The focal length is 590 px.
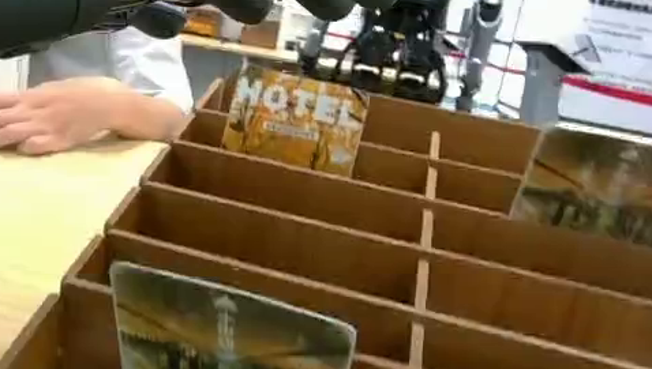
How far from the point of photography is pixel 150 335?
0.13m

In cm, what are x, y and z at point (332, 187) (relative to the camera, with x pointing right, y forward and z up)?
(0.1, 21.4, -0.1)

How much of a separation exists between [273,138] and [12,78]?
54.3 cm

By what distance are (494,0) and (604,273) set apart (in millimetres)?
1878

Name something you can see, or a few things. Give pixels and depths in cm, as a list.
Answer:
- HOTEL card (292, 121): 23.3 cm

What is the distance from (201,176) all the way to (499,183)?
0.11 meters

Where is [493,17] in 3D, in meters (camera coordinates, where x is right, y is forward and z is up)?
(0.529, 1.948, 0.541)

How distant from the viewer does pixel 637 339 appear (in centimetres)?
19.0

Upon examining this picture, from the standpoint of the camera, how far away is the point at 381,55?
2073 millimetres

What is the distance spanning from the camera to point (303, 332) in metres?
0.12

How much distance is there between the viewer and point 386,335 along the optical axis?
0.17m

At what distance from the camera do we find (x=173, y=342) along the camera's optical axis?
0.13 meters

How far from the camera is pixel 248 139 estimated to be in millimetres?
234

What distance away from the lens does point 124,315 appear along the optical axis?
0.13 meters
